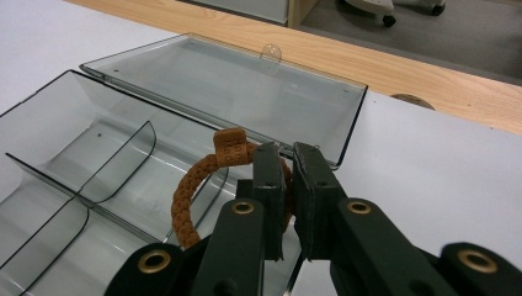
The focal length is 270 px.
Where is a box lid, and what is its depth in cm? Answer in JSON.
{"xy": [230, 85], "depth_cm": 22.5}
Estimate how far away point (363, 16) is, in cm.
156.8
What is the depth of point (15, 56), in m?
0.262
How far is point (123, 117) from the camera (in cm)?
19.0
